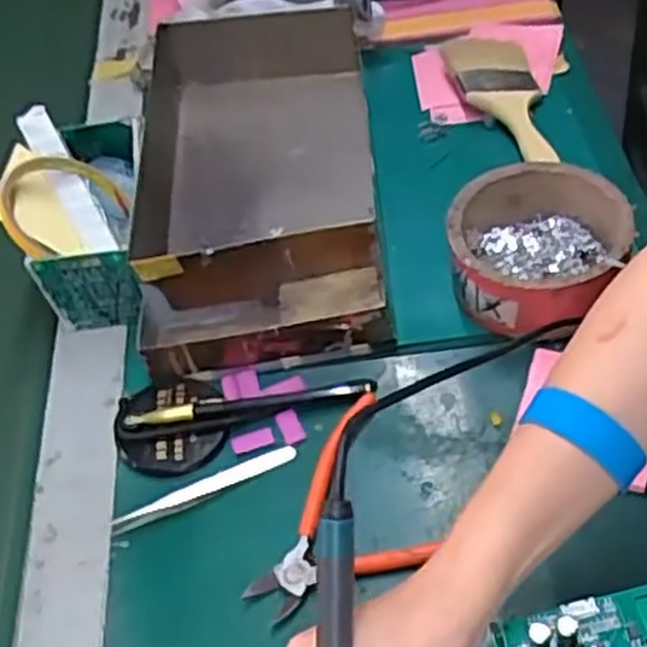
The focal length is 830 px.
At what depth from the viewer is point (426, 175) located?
2.243 ft

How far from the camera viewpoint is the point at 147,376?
561mm

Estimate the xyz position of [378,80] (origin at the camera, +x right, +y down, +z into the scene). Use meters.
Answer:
(0.052, -0.213, 0.762)

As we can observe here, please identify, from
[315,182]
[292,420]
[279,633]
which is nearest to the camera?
[279,633]

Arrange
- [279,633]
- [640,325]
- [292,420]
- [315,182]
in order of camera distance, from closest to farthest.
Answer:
[640,325] → [279,633] → [292,420] → [315,182]

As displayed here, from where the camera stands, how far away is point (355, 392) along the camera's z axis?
21.16 inches

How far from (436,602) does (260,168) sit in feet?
1.503

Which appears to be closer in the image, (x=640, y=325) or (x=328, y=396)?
(x=640, y=325)

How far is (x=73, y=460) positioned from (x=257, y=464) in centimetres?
11.9

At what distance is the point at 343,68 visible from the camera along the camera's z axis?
75.2 centimetres

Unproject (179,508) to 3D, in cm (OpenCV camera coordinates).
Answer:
(-8.3, 11.1, 50.6)

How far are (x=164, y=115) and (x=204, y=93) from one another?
1.62 inches

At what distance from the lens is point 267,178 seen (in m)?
0.691

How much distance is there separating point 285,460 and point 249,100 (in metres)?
0.362

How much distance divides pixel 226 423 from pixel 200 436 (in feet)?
0.056

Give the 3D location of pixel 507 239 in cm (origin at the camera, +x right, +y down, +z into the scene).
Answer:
(13.2, -6.0, 59.0)

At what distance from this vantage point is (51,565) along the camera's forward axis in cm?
50.2

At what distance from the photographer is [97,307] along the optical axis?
607mm

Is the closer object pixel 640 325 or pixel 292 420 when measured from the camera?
pixel 640 325

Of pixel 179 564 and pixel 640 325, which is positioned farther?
pixel 179 564

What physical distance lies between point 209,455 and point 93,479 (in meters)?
0.075

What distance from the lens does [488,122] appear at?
0.704 m

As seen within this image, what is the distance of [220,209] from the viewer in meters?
0.666
